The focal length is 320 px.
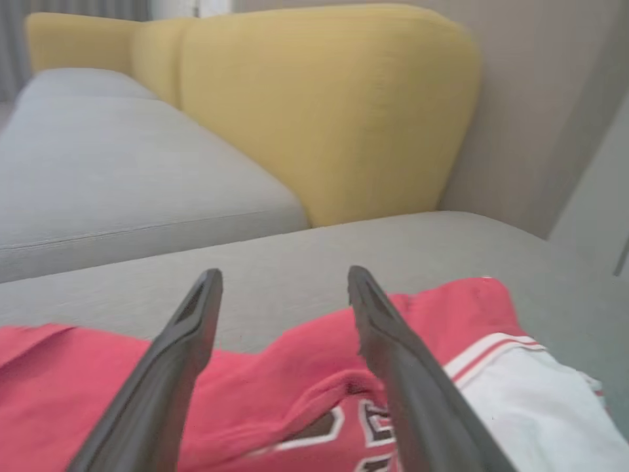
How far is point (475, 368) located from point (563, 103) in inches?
22.64

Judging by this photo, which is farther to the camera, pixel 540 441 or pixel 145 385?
pixel 540 441

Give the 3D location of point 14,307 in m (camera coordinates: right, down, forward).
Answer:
(-0.245, 0.058, 0.230)

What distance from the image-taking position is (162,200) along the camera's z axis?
19.28 inches

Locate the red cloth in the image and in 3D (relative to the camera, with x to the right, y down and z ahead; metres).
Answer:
(283,387), at (-0.016, 0.078, 0.161)

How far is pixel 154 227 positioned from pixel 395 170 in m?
0.439

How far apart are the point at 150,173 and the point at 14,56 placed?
3273 millimetres

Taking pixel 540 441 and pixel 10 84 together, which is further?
pixel 10 84

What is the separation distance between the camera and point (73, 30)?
1.964 meters

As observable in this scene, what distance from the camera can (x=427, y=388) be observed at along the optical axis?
65 mm

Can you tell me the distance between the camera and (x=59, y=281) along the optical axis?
10.54 inches

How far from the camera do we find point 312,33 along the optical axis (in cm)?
63.5

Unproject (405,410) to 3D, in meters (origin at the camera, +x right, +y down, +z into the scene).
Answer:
(0.019, 0.036, 0.066)

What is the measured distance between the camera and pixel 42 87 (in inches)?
49.88

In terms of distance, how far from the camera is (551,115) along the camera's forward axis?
1.981ft

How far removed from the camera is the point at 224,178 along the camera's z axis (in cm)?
59.8

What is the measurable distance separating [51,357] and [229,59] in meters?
0.942

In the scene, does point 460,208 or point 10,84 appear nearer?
point 460,208
